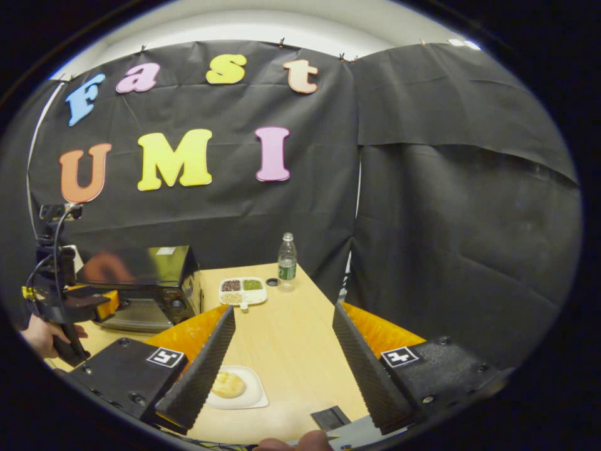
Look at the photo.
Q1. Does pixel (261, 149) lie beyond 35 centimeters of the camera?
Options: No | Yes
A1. Yes

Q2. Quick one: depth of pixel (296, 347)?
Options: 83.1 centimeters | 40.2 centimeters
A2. 40.2 centimeters

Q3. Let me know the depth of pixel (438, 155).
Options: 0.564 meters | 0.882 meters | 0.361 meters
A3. 0.564 meters

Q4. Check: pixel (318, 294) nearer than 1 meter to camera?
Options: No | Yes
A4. Yes

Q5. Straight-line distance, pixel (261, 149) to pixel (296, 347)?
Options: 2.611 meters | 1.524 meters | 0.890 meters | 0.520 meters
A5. 0.890 meters

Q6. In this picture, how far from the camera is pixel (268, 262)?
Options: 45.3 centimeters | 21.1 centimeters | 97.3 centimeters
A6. 97.3 centimeters

